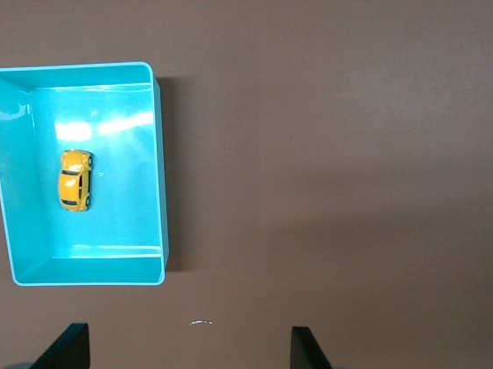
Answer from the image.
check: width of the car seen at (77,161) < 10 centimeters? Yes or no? yes
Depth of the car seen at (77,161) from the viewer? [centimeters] 56.7 centimeters
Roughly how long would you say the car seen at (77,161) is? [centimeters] 10.3 centimeters
